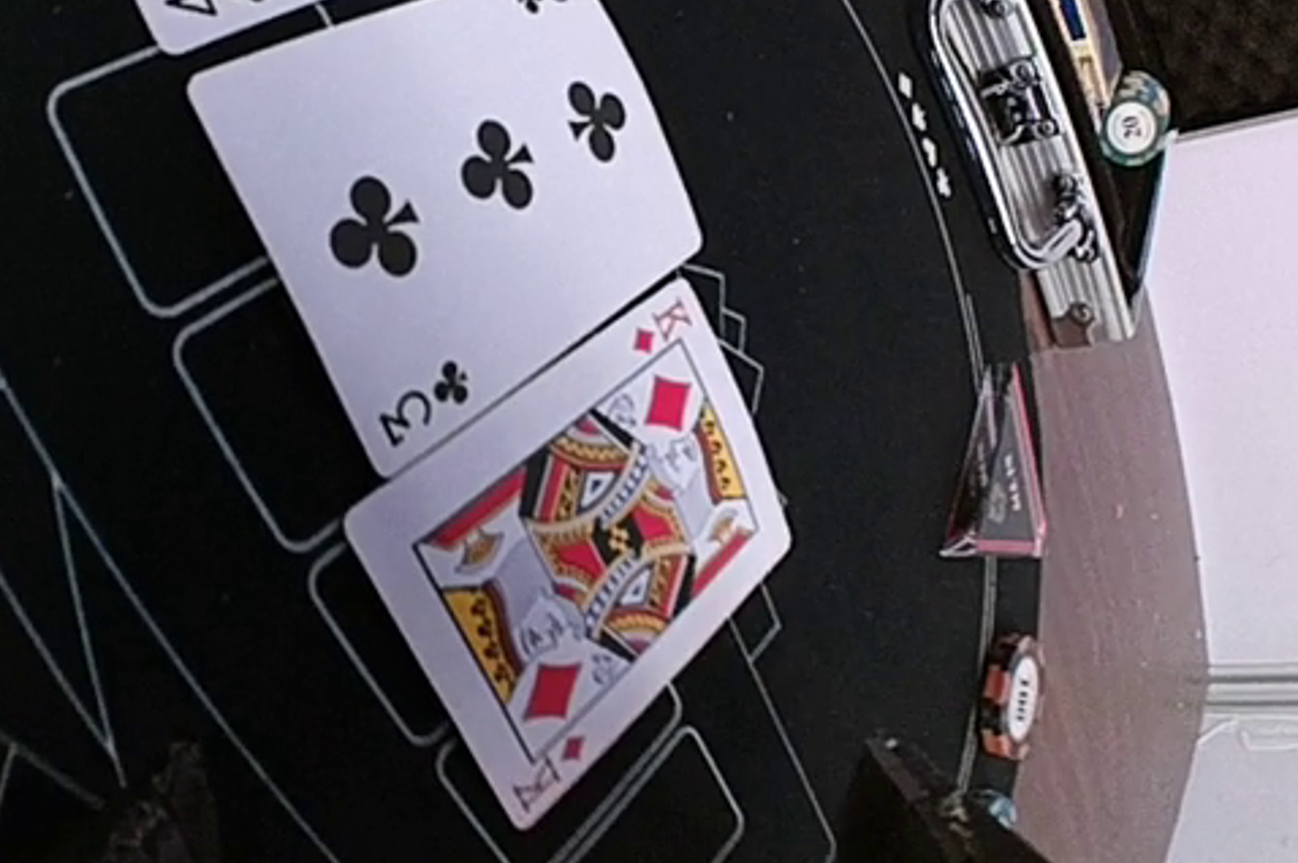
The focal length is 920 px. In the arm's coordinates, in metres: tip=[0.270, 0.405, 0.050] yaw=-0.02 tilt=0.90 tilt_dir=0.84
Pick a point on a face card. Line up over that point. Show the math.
Face card: pixel (555, 560)
Spot straight below the gripper: (381, 748)
Gap right in the picture: about 0.032 m
Gap up in the picture: about 0.027 m
Picture right, in the arm's axes = (cos(yaw), sin(yaw)) = (cos(-0.02), sin(-0.02)) = (1.000, -0.020)
Picture up, in the arm's axes = (-sin(yaw), cos(yaw)) = (0.020, 1.000)
Move = gap right * picture right + gap up * picture up = 0.032 * (1.000, -0.020) + 0.027 * (0.020, 1.000) = (0.033, 0.026) m
Target = tip + move = (0.270, 0.405) + (0.033, 0.026) = (0.303, 0.431) m
Distance to move = sqrt(0.033^2 + 0.026^2) = 0.042 m
Lined up to begin with (within 0.02 m)? 0.042 >= 0.02, so no
